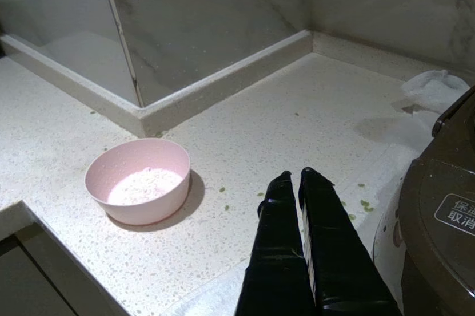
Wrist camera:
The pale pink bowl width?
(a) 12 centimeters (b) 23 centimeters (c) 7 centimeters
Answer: (a) 12 centimeters
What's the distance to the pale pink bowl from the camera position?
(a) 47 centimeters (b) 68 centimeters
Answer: (a) 47 centimeters
